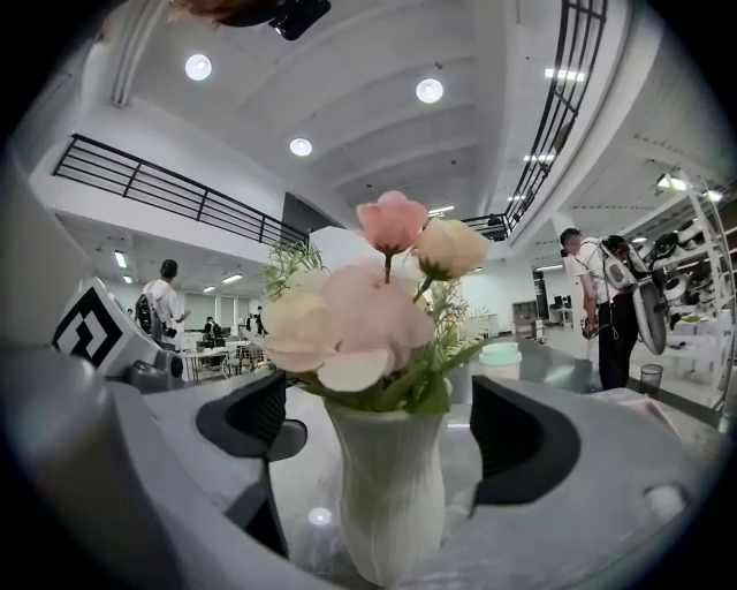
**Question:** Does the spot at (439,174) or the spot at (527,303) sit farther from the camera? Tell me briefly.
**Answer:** My answer is the spot at (439,174).

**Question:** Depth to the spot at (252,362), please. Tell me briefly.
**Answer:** That's 1.74 m.

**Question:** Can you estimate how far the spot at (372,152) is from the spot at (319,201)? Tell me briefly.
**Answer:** About 2.64 m.

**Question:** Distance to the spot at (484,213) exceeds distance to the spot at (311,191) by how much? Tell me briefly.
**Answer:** 0.88 m more distance.

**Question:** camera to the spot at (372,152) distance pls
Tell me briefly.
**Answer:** It's 5.12 m away.

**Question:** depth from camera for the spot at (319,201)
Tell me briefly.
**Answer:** 6.17 m, roughly.

